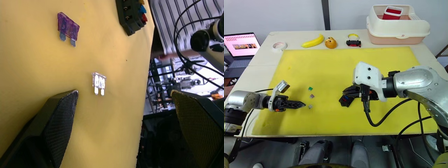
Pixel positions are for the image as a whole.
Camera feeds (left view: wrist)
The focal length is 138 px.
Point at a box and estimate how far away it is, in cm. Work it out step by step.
Location: (130, 15)
Endpoints: (118, 18), (141, 15)
Size in the image = sqrt((141 - 118)^2 + (18 - 15)^2) = 23 px
Real size: about 3.6 cm
Depth = focal length * real size / size in the image = 138 * 3.6 / 23 = 21.6 cm
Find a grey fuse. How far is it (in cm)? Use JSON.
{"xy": [99, 82], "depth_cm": 12.2}
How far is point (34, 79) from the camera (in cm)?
7.5
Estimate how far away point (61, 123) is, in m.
0.070
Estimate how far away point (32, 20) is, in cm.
8.0
